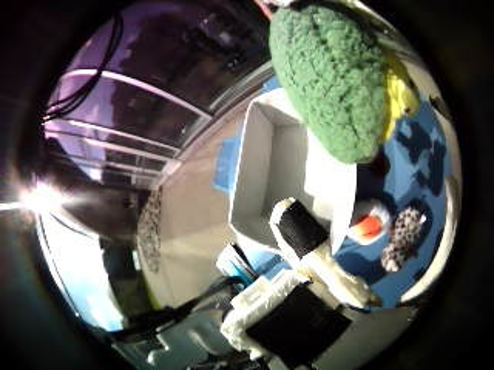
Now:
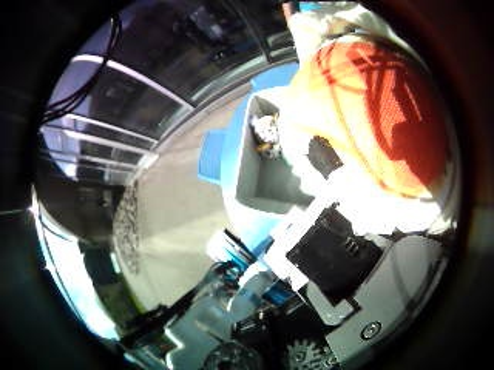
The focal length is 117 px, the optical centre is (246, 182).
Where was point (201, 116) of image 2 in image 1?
[220, 124]
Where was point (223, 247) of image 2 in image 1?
[231, 261]
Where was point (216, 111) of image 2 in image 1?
[234, 119]
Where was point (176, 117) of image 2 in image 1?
[196, 127]
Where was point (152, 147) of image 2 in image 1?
[174, 155]
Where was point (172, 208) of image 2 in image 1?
[192, 214]
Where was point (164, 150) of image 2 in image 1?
[186, 158]
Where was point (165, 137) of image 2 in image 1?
[187, 146]
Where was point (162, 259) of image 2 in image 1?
[180, 262]
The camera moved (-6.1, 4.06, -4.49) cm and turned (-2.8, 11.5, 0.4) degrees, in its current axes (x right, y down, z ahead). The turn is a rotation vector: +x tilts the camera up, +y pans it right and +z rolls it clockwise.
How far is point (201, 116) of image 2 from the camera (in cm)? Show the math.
In image 1: (220, 124)
Lens distortion: too large to triangulate
Estimated depth ≈ 166.7 cm
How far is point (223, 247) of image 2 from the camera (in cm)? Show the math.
In image 1: (231, 261)
Lens distortion: too large to triangulate
Estimated depth ≈ 52.4 cm
